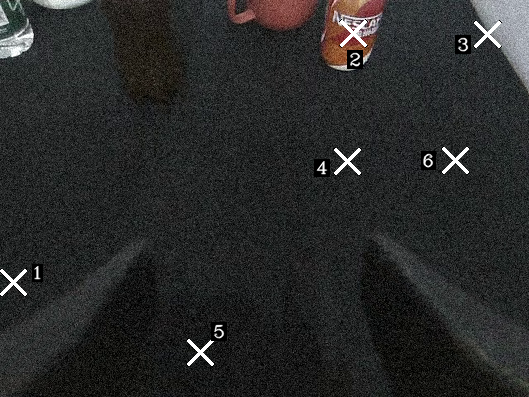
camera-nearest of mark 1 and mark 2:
mark 1
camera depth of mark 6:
12.8 inches
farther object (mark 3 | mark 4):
mark 3
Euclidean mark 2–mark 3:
7.0 inches
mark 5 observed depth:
9.2 inches
